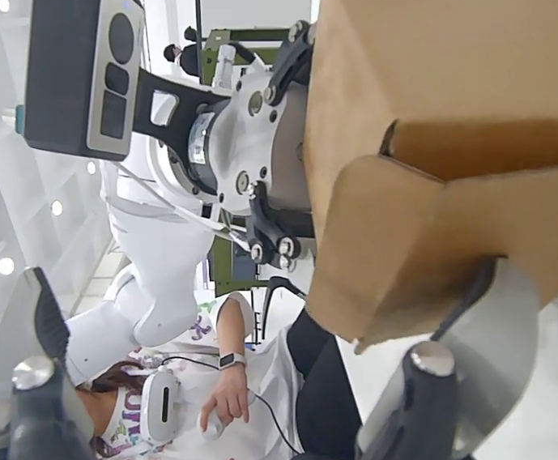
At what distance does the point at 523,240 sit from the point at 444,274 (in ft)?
0.067

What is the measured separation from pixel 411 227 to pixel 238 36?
104.2 cm

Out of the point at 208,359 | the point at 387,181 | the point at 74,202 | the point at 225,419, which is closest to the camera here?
the point at 387,181

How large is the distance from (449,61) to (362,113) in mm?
24

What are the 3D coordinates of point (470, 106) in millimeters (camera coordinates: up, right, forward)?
(27, 41, 85)

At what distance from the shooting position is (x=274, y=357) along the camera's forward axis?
3.010 ft

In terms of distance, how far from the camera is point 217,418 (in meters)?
0.735

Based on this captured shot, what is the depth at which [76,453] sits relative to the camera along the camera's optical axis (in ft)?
0.202

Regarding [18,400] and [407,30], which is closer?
[18,400]

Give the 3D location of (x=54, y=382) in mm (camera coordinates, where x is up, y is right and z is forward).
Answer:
(-31, -46, 73)

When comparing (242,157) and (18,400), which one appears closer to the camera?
(18,400)

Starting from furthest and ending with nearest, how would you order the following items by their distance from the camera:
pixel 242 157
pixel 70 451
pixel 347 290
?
pixel 242 157, pixel 347 290, pixel 70 451

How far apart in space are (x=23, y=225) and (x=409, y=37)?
5.962m

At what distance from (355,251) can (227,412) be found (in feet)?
2.402

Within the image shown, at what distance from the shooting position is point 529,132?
8.4 cm

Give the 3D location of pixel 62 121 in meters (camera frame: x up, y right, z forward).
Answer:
(0.045, -0.089, 0.153)

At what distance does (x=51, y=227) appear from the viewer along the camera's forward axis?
18.070 ft

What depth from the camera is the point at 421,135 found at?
0.271ft

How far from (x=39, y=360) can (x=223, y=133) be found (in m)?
0.150

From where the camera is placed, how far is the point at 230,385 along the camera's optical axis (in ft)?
2.487

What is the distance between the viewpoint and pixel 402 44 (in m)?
0.100

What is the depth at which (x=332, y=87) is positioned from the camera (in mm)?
121
